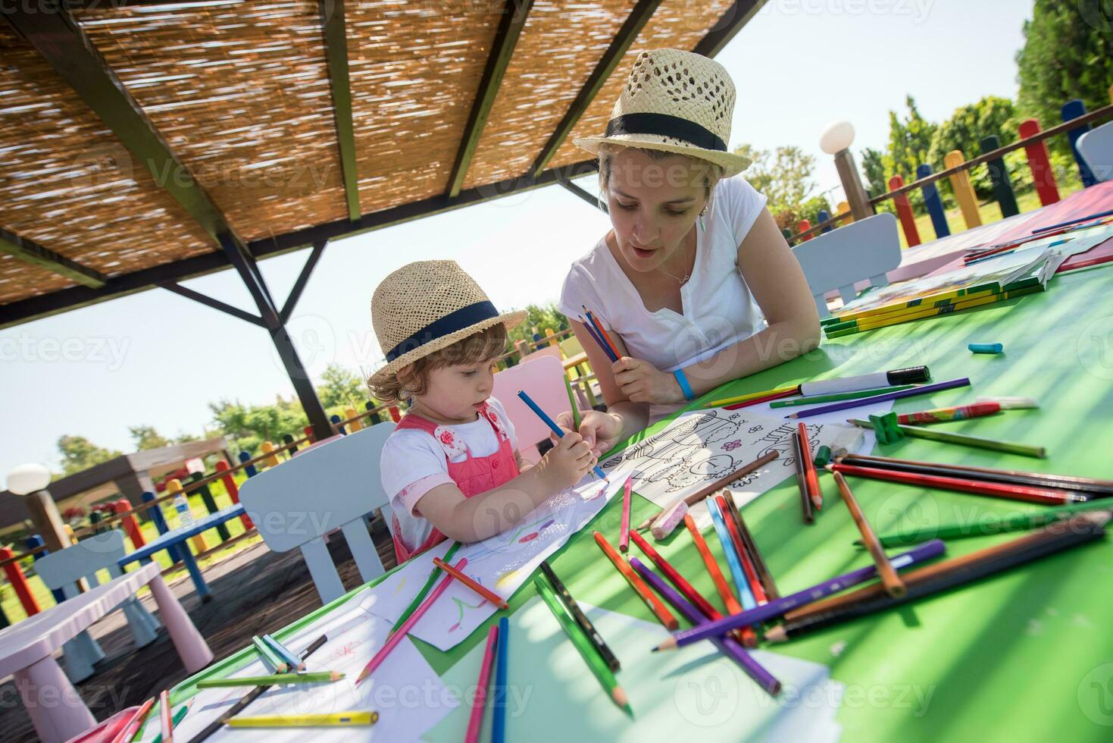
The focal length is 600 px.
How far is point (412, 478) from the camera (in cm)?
66.5
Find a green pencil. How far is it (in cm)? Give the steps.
Location: (961, 440)
Opposite edges: (847, 420), (1045, 453)
Size in the image = √((1045 - 847)² + (453 - 420)²) = 201 px
Actual size ≈ 14.0 cm
Distance = focal length · actual size / size in the image = 600 · 14.0 / 201 = 41.8 cm
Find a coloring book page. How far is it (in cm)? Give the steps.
Location: (490, 564)
Opposite edges: (389, 622), (623, 484)
Size in the image = √((623 - 389)² + (622 - 484)²) = 272 px
Actual size ≈ 24.3 cm
Distance = focal length · actual size / size in the image = 600 · 24.3 / 272 = 53.6 cm
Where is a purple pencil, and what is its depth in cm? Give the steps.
Location: (798, 597)
Opposite edges: (654, 648), (942, 546)
Size in the image = √((942 - 654)² + (648 - 546)²) = 306 px
Actual size ≈ 16.4 cm
Distance = focal length · actual size / size in the image = 600 · 16.4 / 306 = 32.2 cm
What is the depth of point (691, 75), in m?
0.709
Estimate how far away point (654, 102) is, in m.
0.698
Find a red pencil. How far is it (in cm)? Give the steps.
Location: (963, 486)
Opposite edges: (827, 468), (1086, 499)
Size in the image = √((1086 - 827)² + (499 - 468)²) = 261 px
Actual size ≈ 15.6 cm
Distance = focal length · actual size / size in the image = 600 · 15.6 / 261 = 35.9 cm
